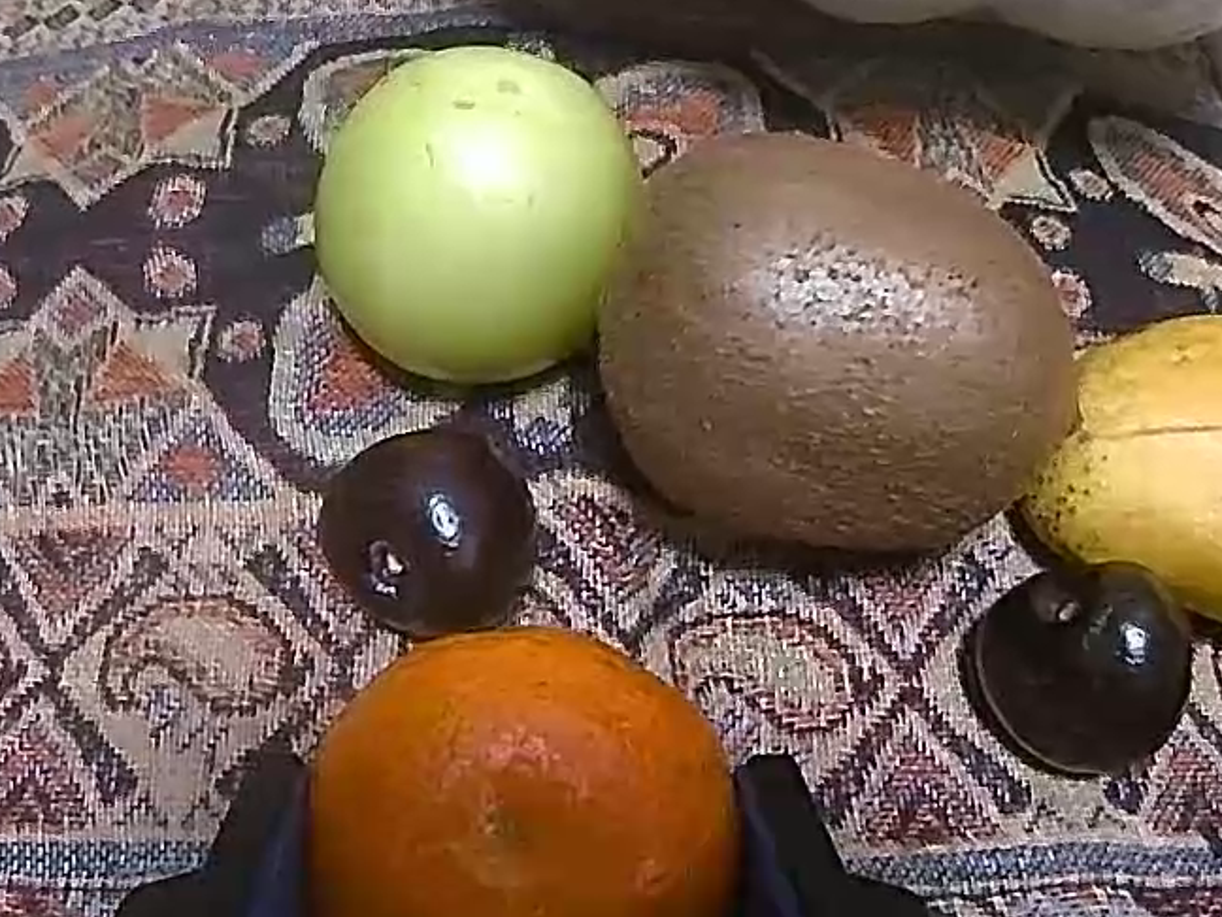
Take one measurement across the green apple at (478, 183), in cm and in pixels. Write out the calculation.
True size ~ 4.7 cm
Opposite edges: (445, 383), (501, 47)
Size in pixels = sqrt((501 - 445)**2 + (383 - 47)**2) = 341 px
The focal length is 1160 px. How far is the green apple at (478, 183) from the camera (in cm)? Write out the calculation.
Distance from the camera = focal length * true size / size in pixels = 1160 * 4.7 / 341 = 16.0 cm
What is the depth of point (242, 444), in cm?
16.6
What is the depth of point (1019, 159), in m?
0.196
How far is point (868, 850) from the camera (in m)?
0.139
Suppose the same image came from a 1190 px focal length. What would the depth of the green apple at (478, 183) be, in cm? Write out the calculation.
Distance from the camera = focal length * true size / size in pixels = 1190 * 4.7 / 341 = 16.4 cm
